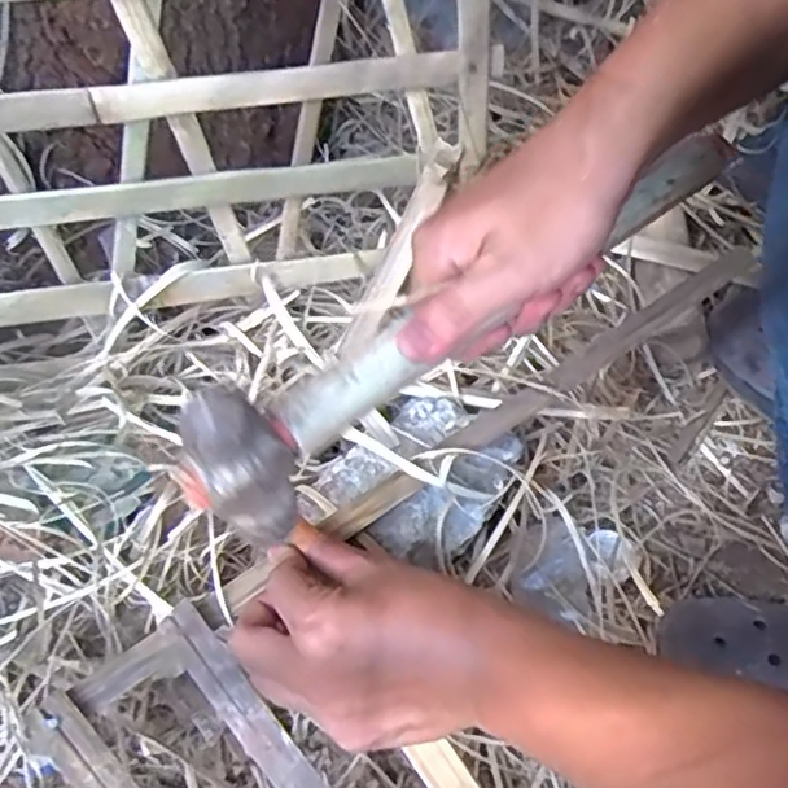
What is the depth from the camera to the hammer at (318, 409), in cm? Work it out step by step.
Edge pixels: (238, 533), (717, 132)
Real size across the line of sight ~ 26.2 cm
Apparent size = sqrt((717 - 238)**2 + (533 - 132)**2) = 625 px
Focal length ~ 770 px
Distance from the camera = focal length * real size / apparent size = 770 * 26.2 / 625 = 32.3 cm
